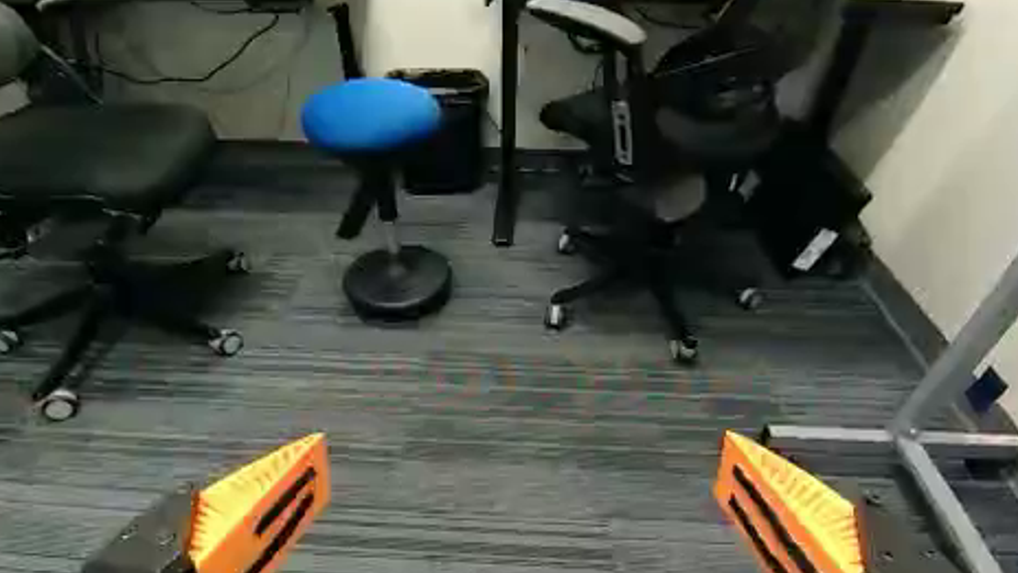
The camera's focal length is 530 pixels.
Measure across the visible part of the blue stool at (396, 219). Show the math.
Real size ≈ 61.8 cm
Edges: (362, 79), (421, 316)
Size in the image = √((421 − 362)² + (316 − 79)²) = 244 px
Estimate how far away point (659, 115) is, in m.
1.115
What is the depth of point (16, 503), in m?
1.076
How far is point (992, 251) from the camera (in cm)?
121.6
